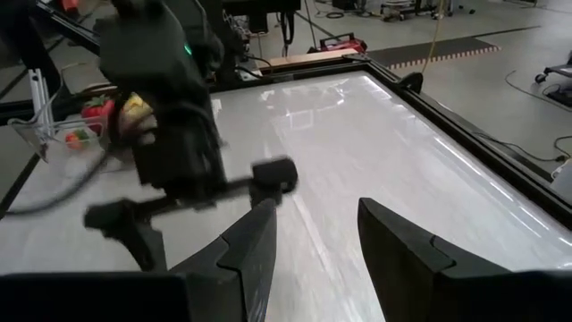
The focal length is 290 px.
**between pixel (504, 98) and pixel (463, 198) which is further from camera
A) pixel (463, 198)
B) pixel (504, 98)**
B

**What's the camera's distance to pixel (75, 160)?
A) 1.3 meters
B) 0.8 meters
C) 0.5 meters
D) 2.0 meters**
C

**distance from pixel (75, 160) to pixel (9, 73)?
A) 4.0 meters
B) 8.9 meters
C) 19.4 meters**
A

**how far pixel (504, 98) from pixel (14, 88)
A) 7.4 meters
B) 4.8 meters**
B

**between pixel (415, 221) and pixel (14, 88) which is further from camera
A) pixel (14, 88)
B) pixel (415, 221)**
A

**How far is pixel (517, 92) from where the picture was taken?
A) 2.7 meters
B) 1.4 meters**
A

